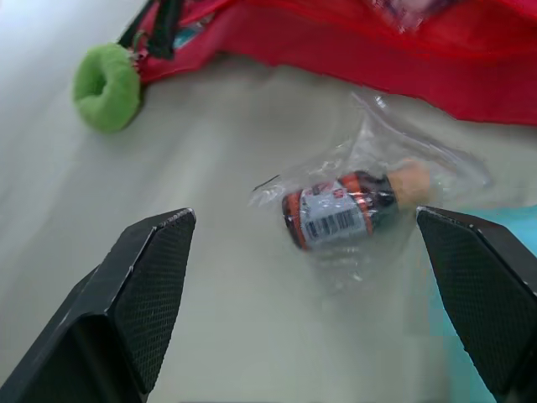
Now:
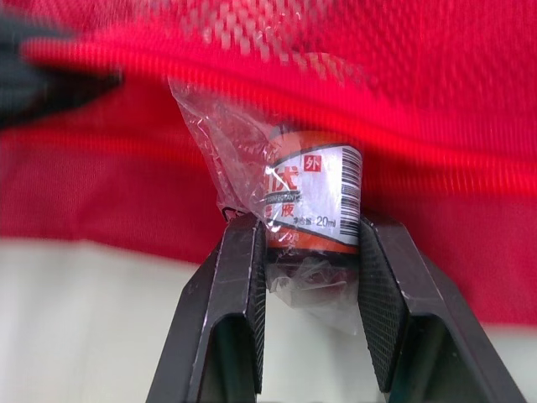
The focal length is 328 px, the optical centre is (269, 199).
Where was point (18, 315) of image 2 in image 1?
[225, 139]
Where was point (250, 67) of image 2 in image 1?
out of view
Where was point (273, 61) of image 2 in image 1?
out of view
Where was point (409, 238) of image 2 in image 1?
on the gripper
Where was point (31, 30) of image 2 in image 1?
out of view
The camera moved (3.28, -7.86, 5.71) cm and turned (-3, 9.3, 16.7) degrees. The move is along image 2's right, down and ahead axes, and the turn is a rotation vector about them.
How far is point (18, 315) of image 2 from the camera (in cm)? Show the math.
Same point in image 1: (225, 139)
Lens distortion: small
Corrected for the turn = (225, 139) rotated by (3, -9.3, -16.7) degrees = (150, 142)
Parallax in y = 142 − 315 = -173 px
Pixels from centre = 142 − 199 = -57 px
Depth = (focal length × move down − pixels from centre × move ahead) / parallax = (328 × (-7.86) − (-57) × 5.71) / (-173) = (-2578.08 − (-325.47)) / (-173) = -2252.61 / (-173) = 13.0 cm
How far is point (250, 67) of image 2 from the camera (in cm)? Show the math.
Same point in image 1: out of view, so can't triangulate
Depth by eye ≈ 7.5 cm
